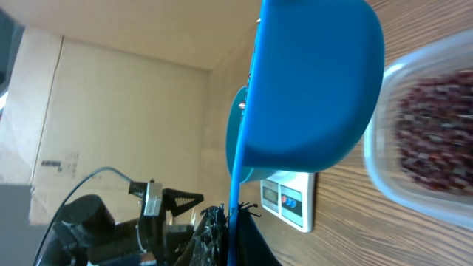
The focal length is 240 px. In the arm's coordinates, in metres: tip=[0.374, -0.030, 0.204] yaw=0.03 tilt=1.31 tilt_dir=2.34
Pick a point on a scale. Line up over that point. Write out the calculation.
Scale: pixel (288, 188)
Spot straight below the gripper: (453, 223)
Error right in the picture ≈ -0.252 m
Error up in the picture ≈ 0.058 m
Picture right, in the arm's axes = (cos(yaw), sin(yaw)) = (cos(0.03), sin(0.03)) = (1.000, 0.030)
Picture up, in the arm's axes = (-sin(yaw), cos(yaw)) = (-0.030, 1.000)
Move = error right × picture right + error up × picture up = -0.252 × (1.000, 0.030) + 0.058 × (-0.030, 1.000) = (-0.254, 0.050) m
Target = tip + move = (0.374, -0.030) + (-0.254, 0.050) = (0.120, 0.020) m
Length of the move = √((-0.254)² + 0.050²) = 0.259 m
Lined up to begin with (within 0.02 m)? 0.259 ≥ 0.02, so no
